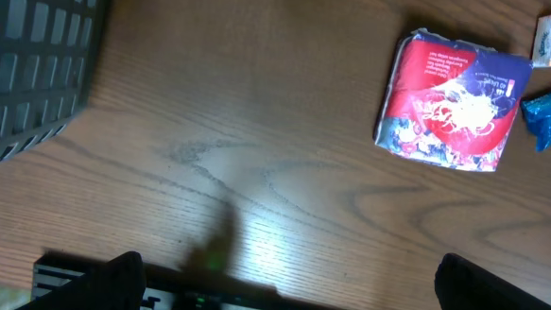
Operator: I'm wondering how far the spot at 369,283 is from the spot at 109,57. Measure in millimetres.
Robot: 425 mm
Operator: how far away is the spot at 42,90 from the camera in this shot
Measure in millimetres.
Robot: 248 mm
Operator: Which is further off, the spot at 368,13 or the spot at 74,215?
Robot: The spot at 74,215
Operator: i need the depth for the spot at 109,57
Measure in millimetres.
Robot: 342 mm
